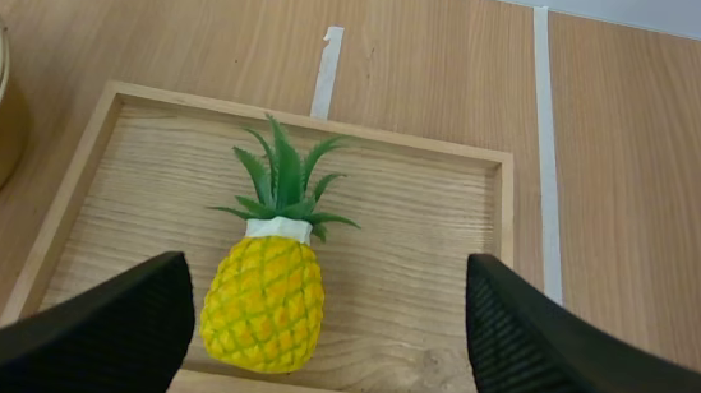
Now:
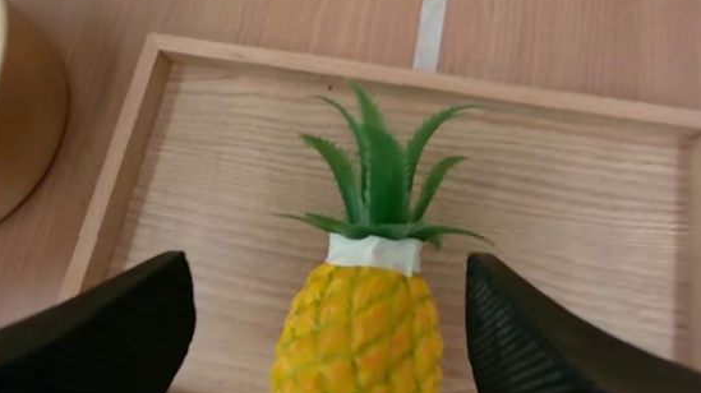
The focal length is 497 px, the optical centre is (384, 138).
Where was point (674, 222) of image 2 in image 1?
[483, 224]
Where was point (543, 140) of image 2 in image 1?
[398, 169]
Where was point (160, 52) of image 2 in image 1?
[117, 95]
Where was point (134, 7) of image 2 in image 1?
[90, 60]
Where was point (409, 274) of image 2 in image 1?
[302, 242]
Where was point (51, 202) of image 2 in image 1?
[5, 209]
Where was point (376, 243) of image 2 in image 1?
[281, 221]
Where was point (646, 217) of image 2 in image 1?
[465, 221]
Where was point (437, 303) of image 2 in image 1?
[321, 280]
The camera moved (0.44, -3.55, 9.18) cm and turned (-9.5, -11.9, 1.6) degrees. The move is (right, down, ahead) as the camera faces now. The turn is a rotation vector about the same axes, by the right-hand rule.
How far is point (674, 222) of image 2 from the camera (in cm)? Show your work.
Same point in image 1: (483, 224)
Lens distortion: small
With the camera's turn undone = (483, 224) rotated by (9.5, 11.9, -1.6) degrees = (596, 139)
Shift in y = 139 - 222 = -83 px
Pixels from centre = 139 - 138 = 1 px
Depth = (focal length * move down - pixels from centre * move ahead) / shift = (497 * (-3.55) - 1 * 9.18) / (-83) = (-1764.35 - 9.18) / (-83) = -1773.53 / (-83) = 21.4 cm
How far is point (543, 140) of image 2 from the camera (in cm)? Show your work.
Same point in image 1: (398, 169)
Lens distortion: small
With the camera's turn undone = (398, 169) rotated by (9.5, 11.9, -1.6) degrees = (504, 84)
Shift in y = 84 - 140 = -56 px
Pixels from centre = 84 - 138 = -54 px
Depth = (focal length * move down - pixels from centre * move ahead) / shift = (497 * (-3.55) - (-54) * 9.18) / (-56) = (-1764.35 - (-495.72)) / (-56) = -1268.63 / (-56) = 22.7 cm
